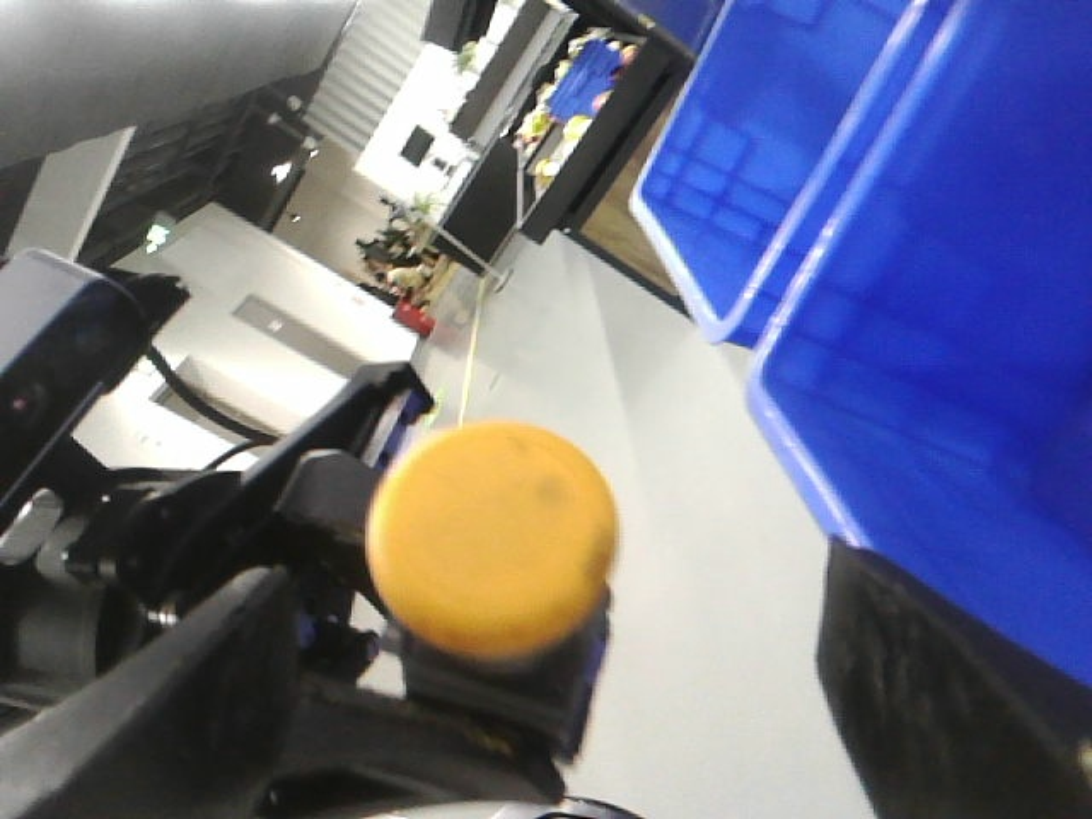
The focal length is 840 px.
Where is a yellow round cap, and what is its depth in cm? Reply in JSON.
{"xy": [495, 521], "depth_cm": 12.4}
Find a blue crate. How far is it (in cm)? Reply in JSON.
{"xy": [794, 86], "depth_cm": 81.3}
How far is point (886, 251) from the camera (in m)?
0.399
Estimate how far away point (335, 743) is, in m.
0.154
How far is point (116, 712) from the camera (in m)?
0.079
